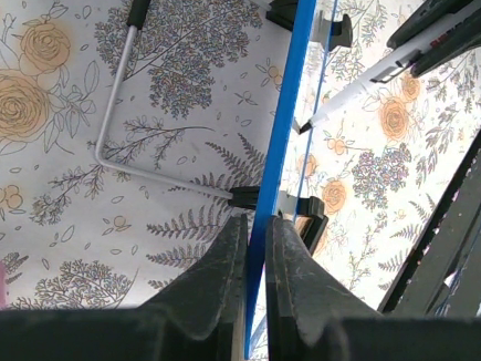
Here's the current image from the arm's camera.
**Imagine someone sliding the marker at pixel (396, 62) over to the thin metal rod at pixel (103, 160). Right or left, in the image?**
left

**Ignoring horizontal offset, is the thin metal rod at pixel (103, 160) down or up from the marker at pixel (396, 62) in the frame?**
down

